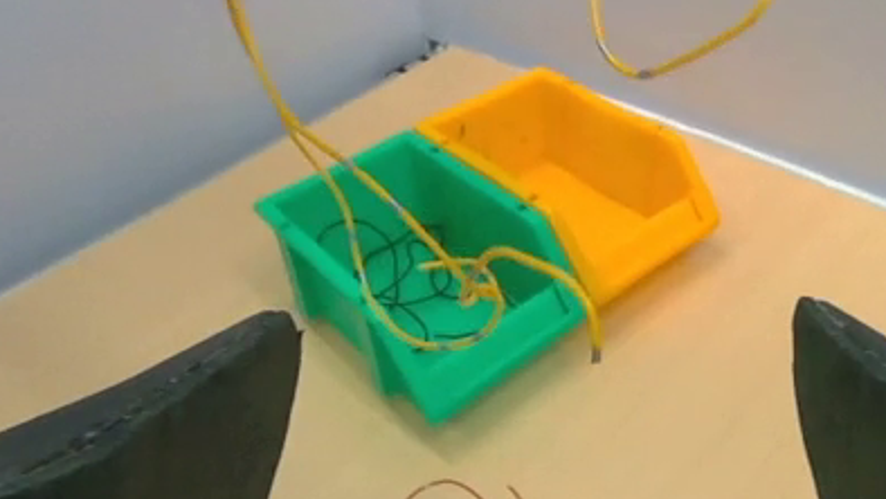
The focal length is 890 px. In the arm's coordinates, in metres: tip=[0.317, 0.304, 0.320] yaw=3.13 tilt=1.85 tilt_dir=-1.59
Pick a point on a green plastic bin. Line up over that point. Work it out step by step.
Green plastic bin: at (471, 216)
Going straight down, the gripper lands: below the picture
Gap right in the picture: about -0.072 m
Gap up in the picture: about 0.364 m
Picture right, in the arm's axes = (cos(yaw), sin(yaw)) = (cos(3.13), sin(3.13)) = (-1.000, 0.012)
Picture up, in the arm's axes = (-sin(yaw), cos(yaw)) = (-0.012, -1.000)
Move = gap right * picture right + gap up * picture up = -0.072 * (-1.000, 0.012) + 0.364 * (-0.012, -1.000) = (0.068, -0.365) m
New position = tip + move = (0.317, 0.304) + (0.068, -0.365) = (0.385, -0.061) m
Distance to move = sqrt(0.068^2 + (-0.365)^2) = 0.371 m
Lined up already (within 0.02 m)? 0.371 >= 0.02, so no
